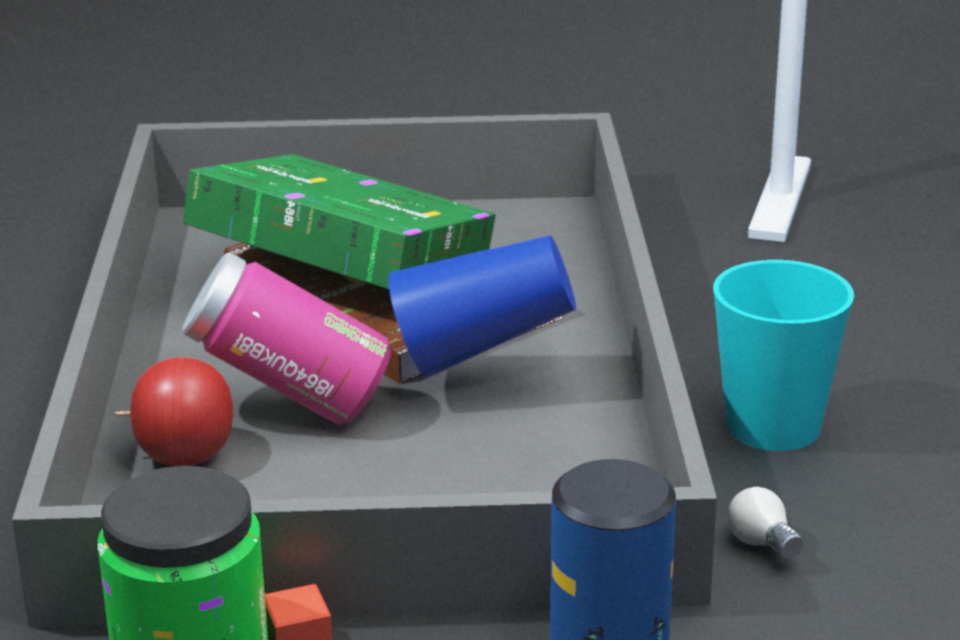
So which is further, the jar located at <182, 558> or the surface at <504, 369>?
surface at <504, 369>
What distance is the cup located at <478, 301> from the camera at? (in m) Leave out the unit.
1.27
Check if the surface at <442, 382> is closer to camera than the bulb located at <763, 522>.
no
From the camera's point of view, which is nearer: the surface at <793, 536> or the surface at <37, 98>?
surface at <793, 536>
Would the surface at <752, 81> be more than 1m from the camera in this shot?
yes
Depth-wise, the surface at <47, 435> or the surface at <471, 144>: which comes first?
surface at <47, 435>
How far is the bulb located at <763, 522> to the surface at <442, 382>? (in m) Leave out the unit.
0.29
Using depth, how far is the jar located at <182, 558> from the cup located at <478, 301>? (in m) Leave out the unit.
0.36
